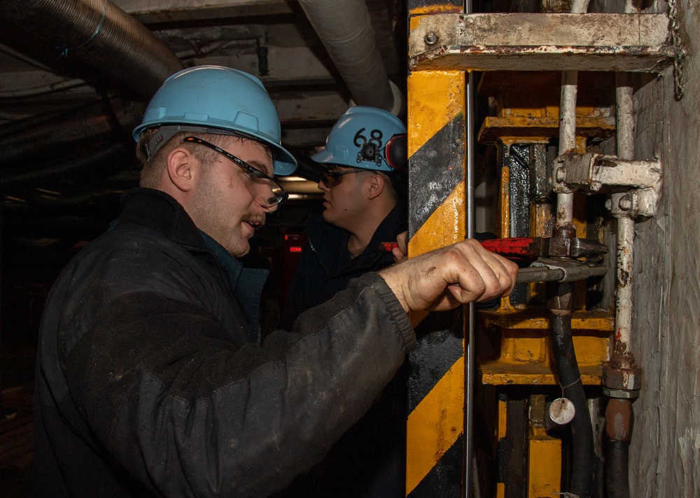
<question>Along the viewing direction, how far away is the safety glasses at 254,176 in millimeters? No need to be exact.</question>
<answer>943 mm.</answer>
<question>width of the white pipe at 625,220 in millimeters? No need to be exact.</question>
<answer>Approximately 25 mm.</answer>
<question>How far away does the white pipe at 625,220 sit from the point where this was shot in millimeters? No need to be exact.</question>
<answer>Around 802 mm.</answer>
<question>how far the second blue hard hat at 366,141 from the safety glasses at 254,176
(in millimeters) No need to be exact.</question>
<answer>roughly 612 mm</answer>
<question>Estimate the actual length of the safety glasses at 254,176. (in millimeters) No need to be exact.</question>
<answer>close to 193 mm</answer>
